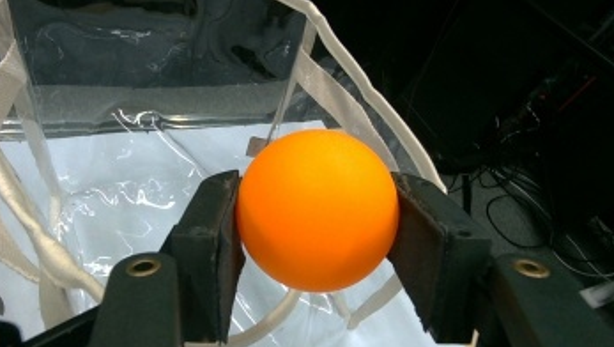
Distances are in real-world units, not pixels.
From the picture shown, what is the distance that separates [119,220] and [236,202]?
304 mm

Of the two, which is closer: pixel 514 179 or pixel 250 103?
pixel 250 103

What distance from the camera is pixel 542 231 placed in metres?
1.594

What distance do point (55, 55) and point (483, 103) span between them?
141.7cm

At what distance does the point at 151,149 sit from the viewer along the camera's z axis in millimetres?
408

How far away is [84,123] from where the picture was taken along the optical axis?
35.3cm

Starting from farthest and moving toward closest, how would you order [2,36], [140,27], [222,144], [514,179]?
1. [514,179]
2. [222,144]
3. [140,27]
4. [2,36]

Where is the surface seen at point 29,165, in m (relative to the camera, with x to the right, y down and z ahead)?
(-0.273, -0.008, 0.358)

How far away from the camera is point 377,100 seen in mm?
250

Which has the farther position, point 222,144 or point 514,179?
point 514,179

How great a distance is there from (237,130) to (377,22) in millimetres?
1045

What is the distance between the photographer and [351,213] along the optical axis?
84 millimetres

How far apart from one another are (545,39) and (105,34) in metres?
1.318

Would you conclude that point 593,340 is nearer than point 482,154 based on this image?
Yes

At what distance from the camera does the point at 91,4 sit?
0.858ft

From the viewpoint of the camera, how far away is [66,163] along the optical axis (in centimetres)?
37.1

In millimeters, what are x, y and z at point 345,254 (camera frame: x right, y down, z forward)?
(8, 18, 84)

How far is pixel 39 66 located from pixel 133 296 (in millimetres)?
280

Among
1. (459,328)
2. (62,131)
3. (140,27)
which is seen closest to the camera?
(459,328)

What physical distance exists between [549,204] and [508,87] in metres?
0.587

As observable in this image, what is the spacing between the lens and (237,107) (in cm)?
41.0

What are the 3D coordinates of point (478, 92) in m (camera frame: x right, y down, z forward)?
(0.602, -0.283, 1.398)

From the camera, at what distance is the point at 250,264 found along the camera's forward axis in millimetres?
370
